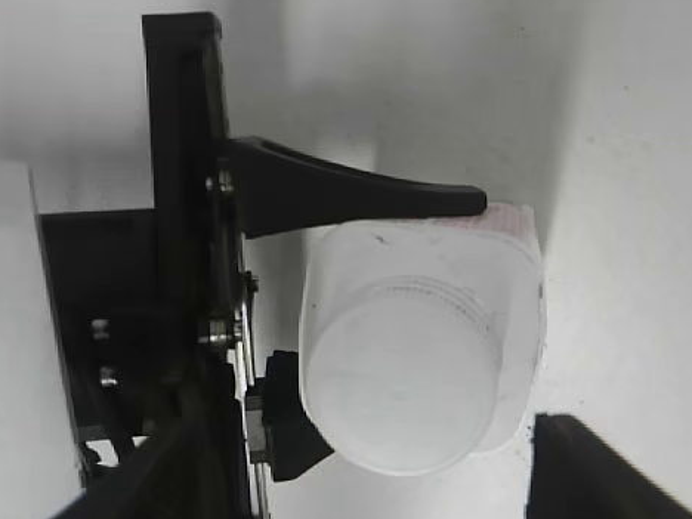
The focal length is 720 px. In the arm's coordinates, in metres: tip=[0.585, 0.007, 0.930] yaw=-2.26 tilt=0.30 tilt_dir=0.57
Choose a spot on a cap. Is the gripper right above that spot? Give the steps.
Cap: pixel (401, 368)
Spot straight below the gripper: (399, 407)
Offset right in the image ~ 0.000 m
Offset up in the image ~ 0.008 m
Image right, in the arm's axes = (cos(yaw), sin(yaw)) = (cos(-2.26), sin(-2.26)) = (-0.636, -0.772)
Image up, in the arm's axes = (-sin(yaw), cos(yaw)) = (0.772, -0.636)
Move = offset right * image right + offset up * image up = 0.000 * (-0.636, -0.772) + 0.008 * (0.772, -0.636) = (0.006, -0.005) m
Target = tip + move = (0.585, 0.007) + (0.006, -0.005) = (0.591, 0.002) m
Length of the move = sqrt(0.006**2 + (-0.005)**2) = 0.008 m
Lined up (within 0.02 m)? 0.008 < 0.02, so yes
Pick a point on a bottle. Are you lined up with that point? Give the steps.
Bottle: pixel (518, 308)
Spot straight below the gripper: (399, 407)
Offset right in the image ~ 0.020 m
Offset up in the image ~ 0.013 m
Image right, in the arm's axes = (cos(yaw), sin(yaw)) = (cos(-2.26), sin(-2.26)) = (-0.636, -0.772)
Image up, in the arm's axes = (-sin(yaw), cos(yaw)) = (0.772, -0.636)
Move = offset right * image right + offset up * image up = 0.020 * (-0.636, -0.772) + 0.013 * (0.772, -0.636) = (-0.003, -0.024) m
Target = tip + move = (0.585, 0.007) + (-0.003, -0.024) = (0.582, -0.017) m
Length of the move = sqrt((-0.003)**2 + (-0.024)**2) = 0.024 m
Lined up (within 0.02 m)? 0.024 >= 0.02, so no
